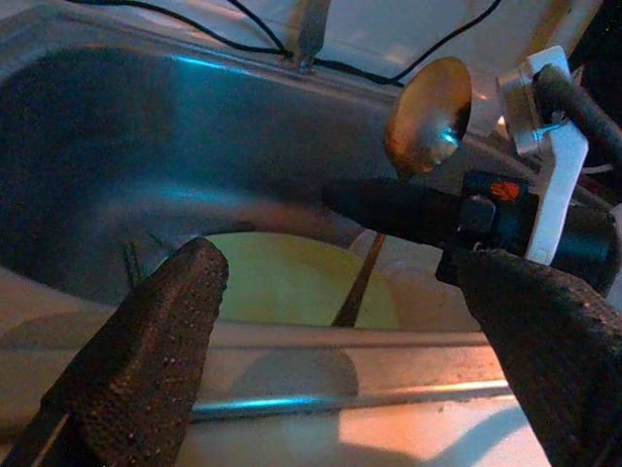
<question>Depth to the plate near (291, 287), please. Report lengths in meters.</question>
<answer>Maybe 0.388 m.</answer>
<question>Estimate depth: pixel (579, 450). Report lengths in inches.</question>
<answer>2.4 in or so.</answer>
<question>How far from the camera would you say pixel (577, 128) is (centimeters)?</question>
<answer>Pixel (577, 128) sits about 14.9 cm away.</answer>
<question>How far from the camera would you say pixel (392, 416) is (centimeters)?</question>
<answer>Approximately 12.4 cm.</answer>
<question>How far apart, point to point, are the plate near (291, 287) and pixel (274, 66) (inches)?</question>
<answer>Looks like 9.6 in.</answer>
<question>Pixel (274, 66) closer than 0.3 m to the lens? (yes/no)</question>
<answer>No.</answer>
